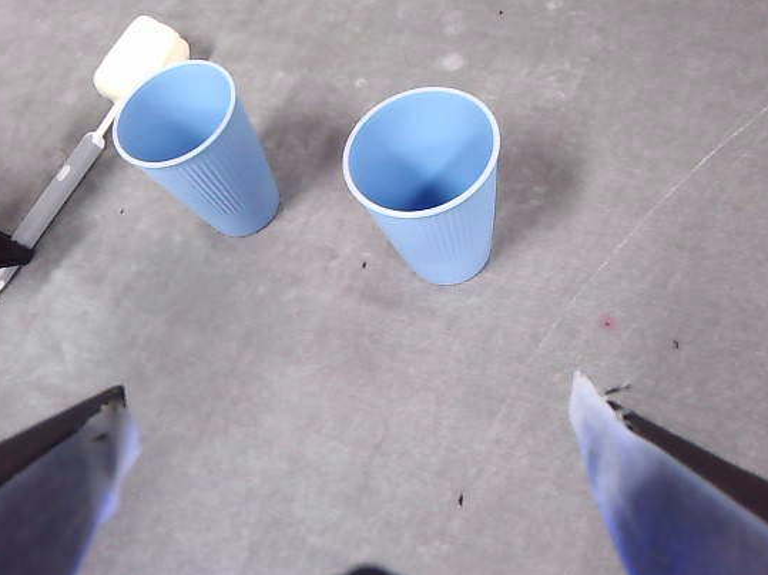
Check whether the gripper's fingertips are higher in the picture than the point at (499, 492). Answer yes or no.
Yes.
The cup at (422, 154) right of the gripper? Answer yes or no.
Yes.
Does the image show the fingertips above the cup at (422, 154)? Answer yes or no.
No.
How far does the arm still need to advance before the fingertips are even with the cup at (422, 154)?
275 mm.
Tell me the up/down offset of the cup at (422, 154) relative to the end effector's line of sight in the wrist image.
Up: 3 mm.
